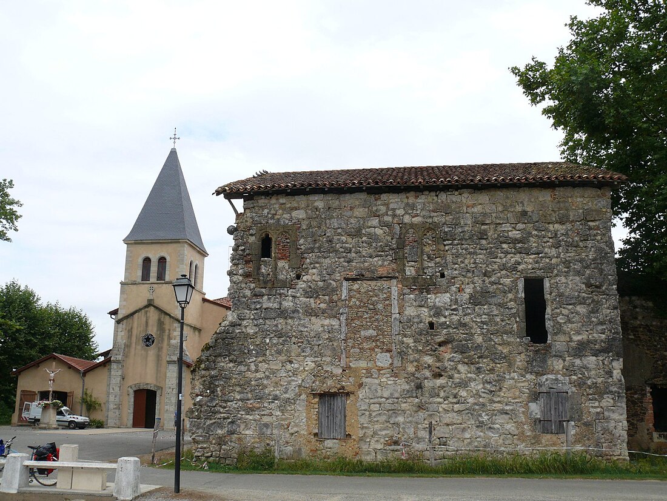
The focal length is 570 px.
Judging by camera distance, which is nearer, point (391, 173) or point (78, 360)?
point (391, 173)

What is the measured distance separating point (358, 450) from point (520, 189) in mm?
7625

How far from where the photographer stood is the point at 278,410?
14.0 m

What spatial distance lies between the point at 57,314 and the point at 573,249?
3783cm

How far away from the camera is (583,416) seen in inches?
523

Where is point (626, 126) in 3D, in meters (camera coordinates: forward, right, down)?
(16.58, 8.53, -3.62)

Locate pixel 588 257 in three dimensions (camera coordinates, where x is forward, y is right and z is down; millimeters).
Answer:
(14023, 6279, 179)

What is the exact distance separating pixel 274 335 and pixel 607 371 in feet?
26.4

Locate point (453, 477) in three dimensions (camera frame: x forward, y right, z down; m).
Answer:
(12.59, 2.65, 5.00)

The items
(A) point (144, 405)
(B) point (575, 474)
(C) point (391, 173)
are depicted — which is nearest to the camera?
(B) point (575, 474)

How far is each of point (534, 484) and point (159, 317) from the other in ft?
77.8

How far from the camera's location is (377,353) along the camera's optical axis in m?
14.0

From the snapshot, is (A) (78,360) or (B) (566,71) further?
(A) (78,360)

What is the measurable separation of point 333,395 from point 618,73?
41.4 ft

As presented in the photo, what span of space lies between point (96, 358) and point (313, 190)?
116ft

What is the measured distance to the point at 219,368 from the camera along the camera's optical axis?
47.1ft

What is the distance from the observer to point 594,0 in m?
18.1

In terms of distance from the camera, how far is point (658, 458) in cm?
1417

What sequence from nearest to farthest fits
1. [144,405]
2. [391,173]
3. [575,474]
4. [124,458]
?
[124,458] → [575,474] → [391,173] → [144,405]

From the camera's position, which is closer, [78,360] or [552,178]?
[552,178]

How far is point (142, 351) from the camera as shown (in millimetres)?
30375

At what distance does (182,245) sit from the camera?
33.7m

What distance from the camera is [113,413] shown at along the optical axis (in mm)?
29422
